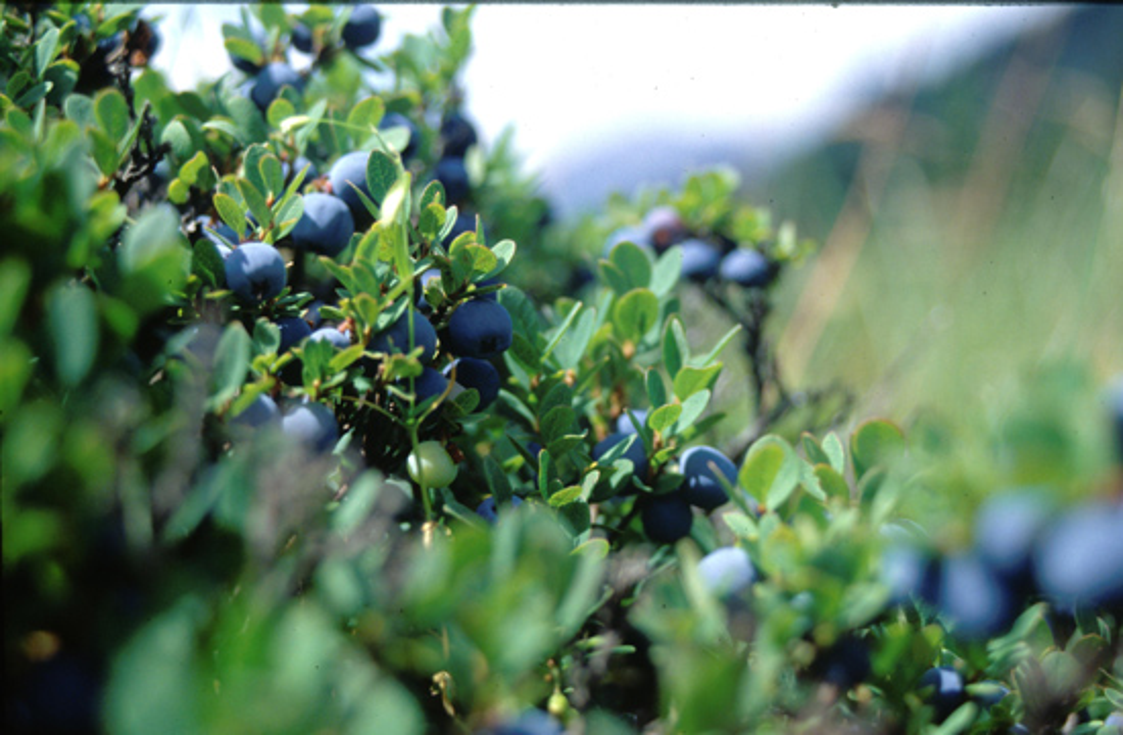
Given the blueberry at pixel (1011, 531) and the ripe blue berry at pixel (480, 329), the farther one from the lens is the ripe blue berry.
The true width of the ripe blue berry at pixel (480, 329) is 1.0 cm.
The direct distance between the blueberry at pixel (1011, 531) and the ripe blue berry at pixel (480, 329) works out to 8.9 cm.
